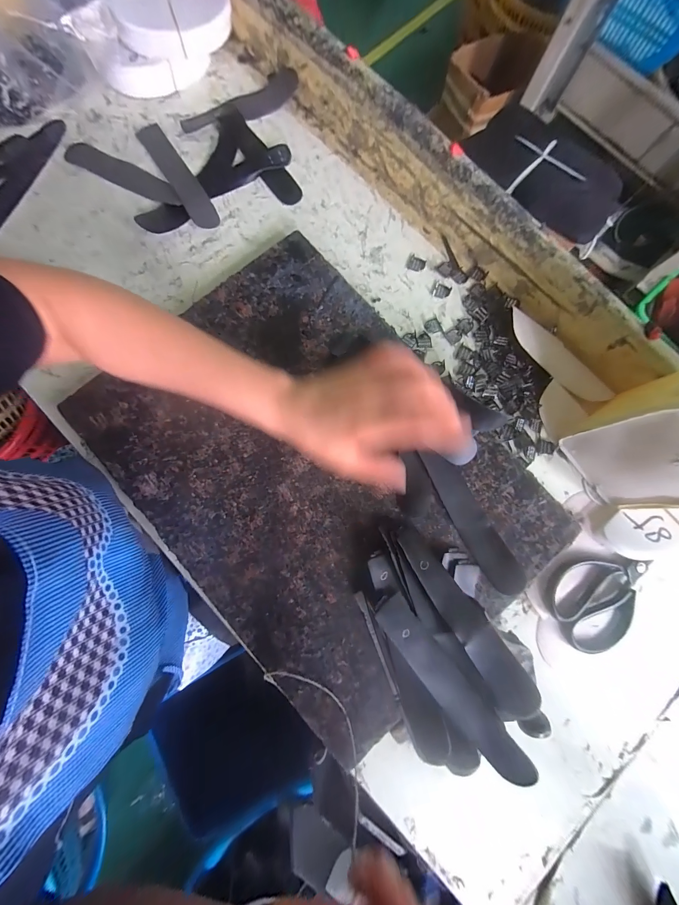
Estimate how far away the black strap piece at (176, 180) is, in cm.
42.4
